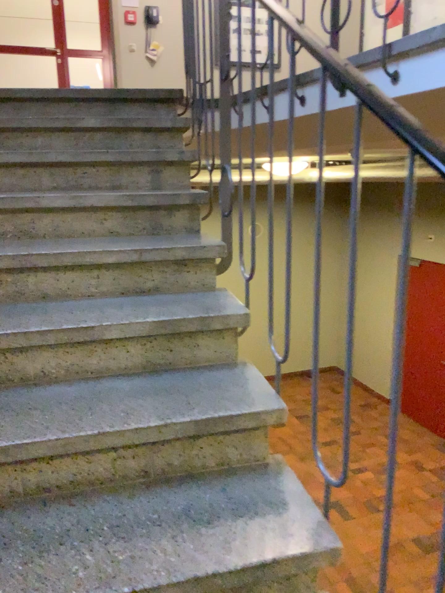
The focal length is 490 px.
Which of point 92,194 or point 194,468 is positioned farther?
point 92,194

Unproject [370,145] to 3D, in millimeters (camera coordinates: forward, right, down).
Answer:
(2457, 745, -719)

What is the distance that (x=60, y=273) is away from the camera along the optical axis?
162 cm

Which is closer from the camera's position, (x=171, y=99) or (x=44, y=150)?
(x=44, y=150)

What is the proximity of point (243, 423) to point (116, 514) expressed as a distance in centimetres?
36

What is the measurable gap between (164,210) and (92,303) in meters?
0.55

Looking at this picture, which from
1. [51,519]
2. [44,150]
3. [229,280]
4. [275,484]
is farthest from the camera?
[44,150]

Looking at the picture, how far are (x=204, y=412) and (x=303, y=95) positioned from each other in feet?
5.00

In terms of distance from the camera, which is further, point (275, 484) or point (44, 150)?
point (44, 150)

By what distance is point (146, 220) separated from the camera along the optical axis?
1.95 m

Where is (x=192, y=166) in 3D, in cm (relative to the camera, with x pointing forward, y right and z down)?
(214, -13, -54)

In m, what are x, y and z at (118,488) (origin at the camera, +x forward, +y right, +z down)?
(1.19, -0.25, 0.48)

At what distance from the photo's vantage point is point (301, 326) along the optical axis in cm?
133

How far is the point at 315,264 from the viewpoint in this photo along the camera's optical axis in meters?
1.08

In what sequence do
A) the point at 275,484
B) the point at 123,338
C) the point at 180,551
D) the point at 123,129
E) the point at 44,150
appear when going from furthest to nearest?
1. the point at 123,129
2. the point at 44,150
3. the point at 123,338
4. the point at 275,484
5. the point at 180,551

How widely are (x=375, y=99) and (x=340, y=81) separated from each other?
4.5 inches

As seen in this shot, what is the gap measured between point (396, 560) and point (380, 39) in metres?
4.04

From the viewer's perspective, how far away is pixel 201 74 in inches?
82.7

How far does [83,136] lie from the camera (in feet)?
7.45

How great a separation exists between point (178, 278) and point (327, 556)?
995mm

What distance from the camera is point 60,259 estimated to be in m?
1.62

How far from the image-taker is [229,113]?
166 cm

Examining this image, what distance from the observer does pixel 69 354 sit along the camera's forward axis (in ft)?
4.61
